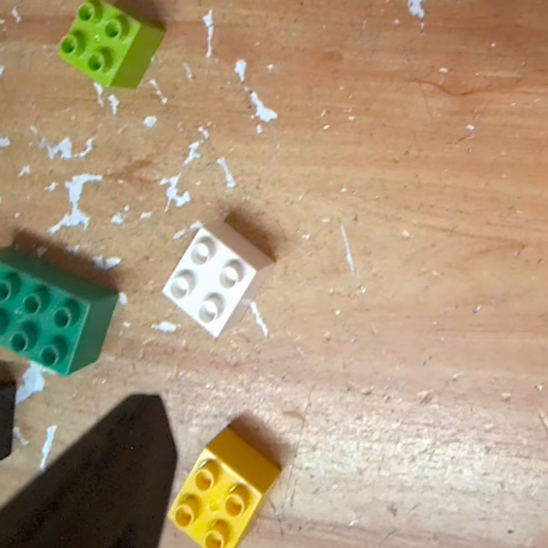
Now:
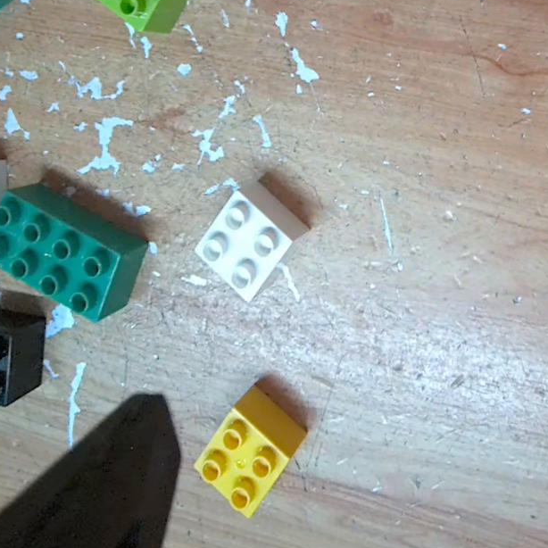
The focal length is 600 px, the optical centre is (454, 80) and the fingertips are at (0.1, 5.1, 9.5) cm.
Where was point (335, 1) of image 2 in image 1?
[289, 44]
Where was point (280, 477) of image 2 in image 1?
[255, 518]
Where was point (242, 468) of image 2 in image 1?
[215, 510]
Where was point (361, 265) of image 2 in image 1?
[326, 292]
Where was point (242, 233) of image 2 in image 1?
[208, 268]
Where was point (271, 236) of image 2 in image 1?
[235, 268]
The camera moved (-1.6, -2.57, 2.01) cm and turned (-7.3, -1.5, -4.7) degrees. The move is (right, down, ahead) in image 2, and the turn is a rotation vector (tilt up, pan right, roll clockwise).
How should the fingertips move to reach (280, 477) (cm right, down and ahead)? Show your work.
Same point in image 1: (255, 518)
Lens distortion: small
With the camera's turn undone = (255, 518) rotated by (7.3, 1.5, 4.7) degrees = (258, 392)
Shift in y = 392 - 477 = -85 px
Pixels from centre = 392 - 80 = 312 px
Depth = (focal length * move down - pixels from centre * move ahead) / shift = (600 * (-2.57) - 312 * 2.01) / (-85) = (-1542 - 627.12) / (-85) = -2169.12 / (-85) = 25.5 cm
Right of the camera ≈ -7.4 cm
Down from the camera ≈ 15.7 cm
Offset = (right, down, depth) - fingertips = (-7.4, 15.7, 25.5) - (0.1, 5.1, 9.5) = (-7.5, 10.6, 16.0) cm
Between the fingers? no
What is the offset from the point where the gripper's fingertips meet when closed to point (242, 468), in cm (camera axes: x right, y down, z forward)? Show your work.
Same point in image 1: (215, 510)
Lens distortion: small
With the camera's turn undone = (215, 510) rotated by (7.3, 1.5, 4.7) degrees = (222, 382)
Shift in y = 382 - 468 = -86 px
Pixels from centre = 382 - 80 = 302 px
Depth = (focal length * move down - pixels from centre * move ahead) / shift = (600 * (-2.57) - 302 * 2.01) / (-86) = (-1542 - 607.02) / (-86) = -2149.02 / (-86) = 25.0 cm
Right of the camera ≈ -8.8 cm
Down from the camera ≈ 15.1 cm
Offset = (right, down, depth) - fingertips = (-8.8, 15.1, 25.0) - (0.1, 5.1, 9.5) = (-8.9, 10.0, 15.5) cm
Between the fingers? no
